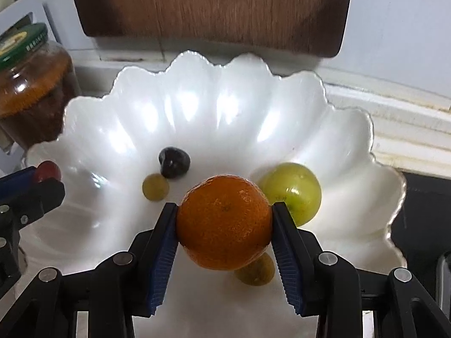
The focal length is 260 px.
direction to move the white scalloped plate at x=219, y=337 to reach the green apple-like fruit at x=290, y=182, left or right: right
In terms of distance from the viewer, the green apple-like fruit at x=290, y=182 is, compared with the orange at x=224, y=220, farther.
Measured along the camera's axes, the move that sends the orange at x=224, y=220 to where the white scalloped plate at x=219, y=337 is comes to 0.003m left, 0.101m down and 0.038m forward.
